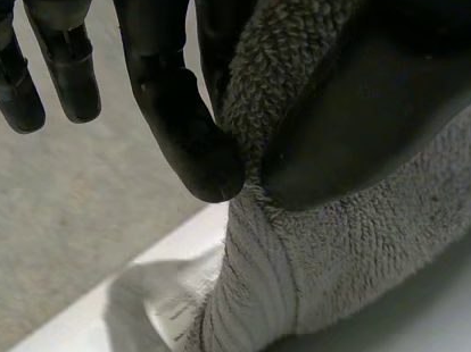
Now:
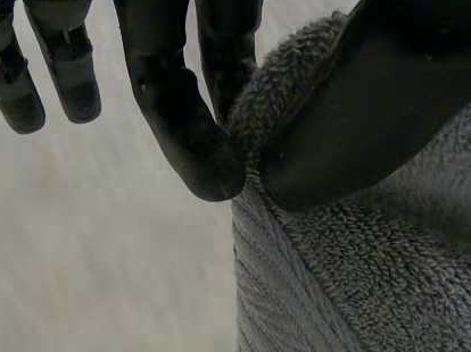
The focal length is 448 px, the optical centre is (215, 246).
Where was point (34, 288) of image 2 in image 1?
out of view
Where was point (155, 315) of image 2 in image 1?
out of view
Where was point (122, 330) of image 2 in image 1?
out of view
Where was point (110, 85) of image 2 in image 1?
out of view
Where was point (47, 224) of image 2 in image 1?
out of view
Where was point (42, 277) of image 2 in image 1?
out of view
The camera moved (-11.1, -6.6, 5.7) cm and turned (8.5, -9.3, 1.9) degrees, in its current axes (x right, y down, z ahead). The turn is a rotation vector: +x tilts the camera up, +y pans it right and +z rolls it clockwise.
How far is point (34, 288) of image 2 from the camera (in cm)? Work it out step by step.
Same point in image 1: out of view, so can't triangulate
Estimated depth ~ 54.0 cm
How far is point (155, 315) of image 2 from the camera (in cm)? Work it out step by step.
Same point in image 1: out of view, so can't triangulate
Estimated depth ~ 56.6 cm
